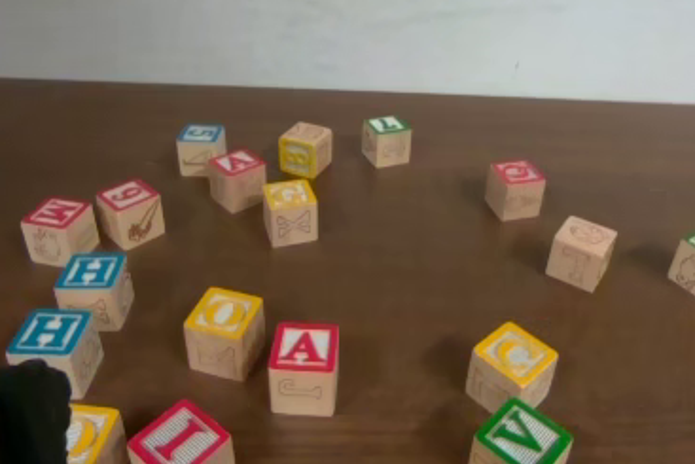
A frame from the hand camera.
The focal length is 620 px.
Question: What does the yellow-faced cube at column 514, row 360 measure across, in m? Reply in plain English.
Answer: A gripper closing on the yellow-faced cube at column 514, row 360 needs an opening of about 0.040 m.

